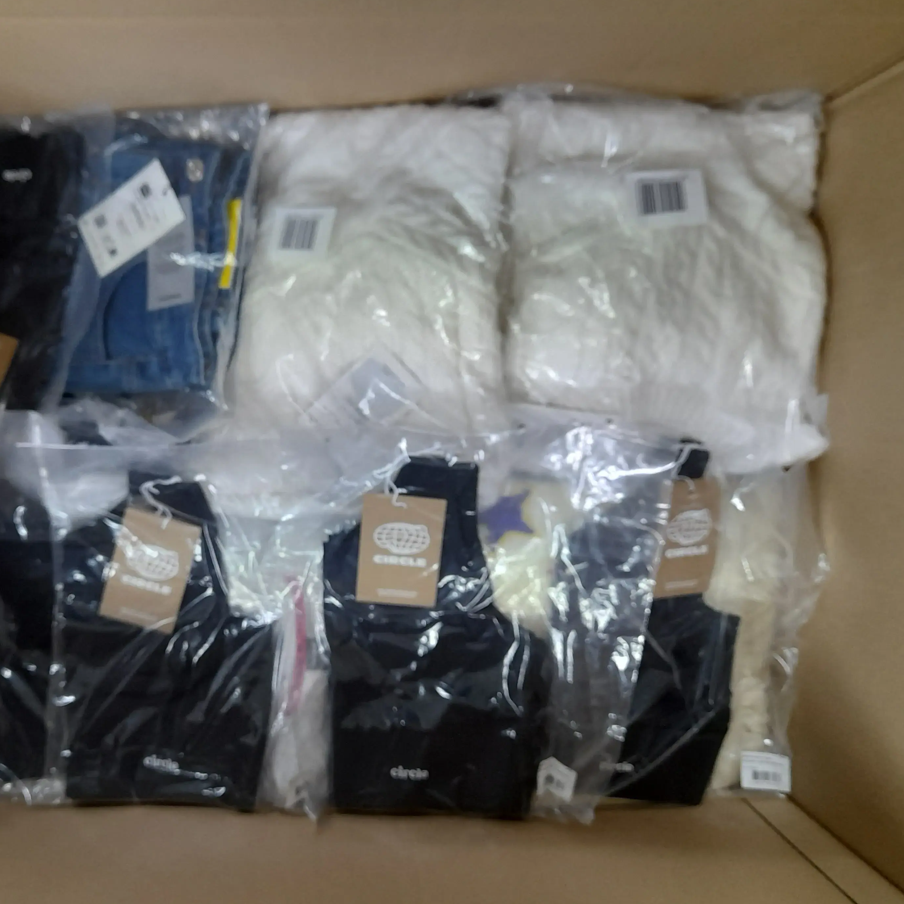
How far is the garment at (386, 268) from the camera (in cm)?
77.8
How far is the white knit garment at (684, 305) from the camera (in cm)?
78.9
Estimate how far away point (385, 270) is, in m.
0.746
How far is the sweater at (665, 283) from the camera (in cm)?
78.9
